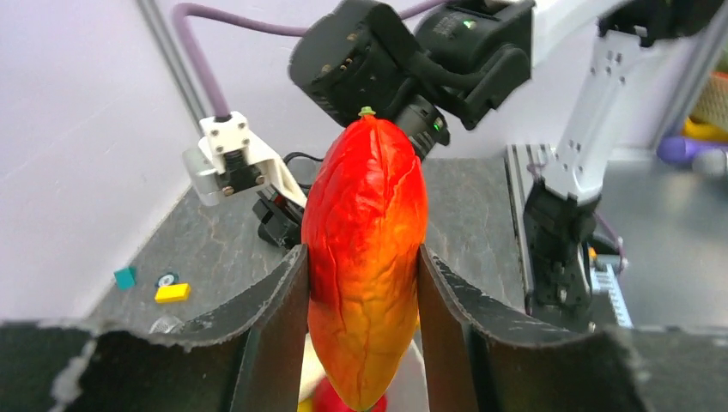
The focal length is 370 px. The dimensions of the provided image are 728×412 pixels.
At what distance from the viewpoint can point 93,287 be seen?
2.141ft

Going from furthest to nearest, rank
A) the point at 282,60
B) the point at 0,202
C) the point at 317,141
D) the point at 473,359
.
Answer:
1. the point at 317,141
2. the point at 282,60
3. the point at 0,202
4. the point at 473,359

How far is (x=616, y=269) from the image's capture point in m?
0.558

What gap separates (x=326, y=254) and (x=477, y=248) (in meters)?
0.531

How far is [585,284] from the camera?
1.769 ft

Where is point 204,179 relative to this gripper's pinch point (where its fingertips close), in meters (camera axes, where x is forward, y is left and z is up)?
(0.054, 0.089, 0.034)

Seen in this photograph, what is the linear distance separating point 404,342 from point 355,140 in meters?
0.080

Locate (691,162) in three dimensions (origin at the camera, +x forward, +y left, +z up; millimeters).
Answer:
(690, -604, 84)

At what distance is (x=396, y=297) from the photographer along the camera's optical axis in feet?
0.441

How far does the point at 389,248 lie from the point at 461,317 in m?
0.053

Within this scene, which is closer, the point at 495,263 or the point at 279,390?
the point at 279,390

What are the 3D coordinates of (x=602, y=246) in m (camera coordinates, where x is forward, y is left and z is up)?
(0.590, -0.372, -0.064)

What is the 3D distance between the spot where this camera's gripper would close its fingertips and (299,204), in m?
0.105

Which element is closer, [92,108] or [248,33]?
[92,108]

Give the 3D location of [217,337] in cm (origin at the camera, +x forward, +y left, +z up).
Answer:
(6.3, 2.6, -2.2)

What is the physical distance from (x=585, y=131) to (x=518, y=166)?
1.098ft

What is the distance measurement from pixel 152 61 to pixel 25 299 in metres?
0.495

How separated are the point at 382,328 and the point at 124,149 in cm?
76.3

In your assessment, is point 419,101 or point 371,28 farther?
point 419,101

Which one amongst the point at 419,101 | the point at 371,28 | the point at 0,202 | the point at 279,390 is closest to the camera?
the point at 279,390

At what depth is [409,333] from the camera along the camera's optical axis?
0.144 meters

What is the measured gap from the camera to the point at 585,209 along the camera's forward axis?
48.3 cm

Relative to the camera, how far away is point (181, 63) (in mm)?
809

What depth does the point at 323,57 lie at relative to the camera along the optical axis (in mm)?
209

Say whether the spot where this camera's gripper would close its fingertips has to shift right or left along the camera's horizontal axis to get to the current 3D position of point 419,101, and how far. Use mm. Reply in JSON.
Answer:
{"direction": "right", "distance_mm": 35}

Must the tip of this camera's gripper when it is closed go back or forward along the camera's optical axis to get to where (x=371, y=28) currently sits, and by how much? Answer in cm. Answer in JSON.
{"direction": "forward", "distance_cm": 5.7}

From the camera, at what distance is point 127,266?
69.3cm
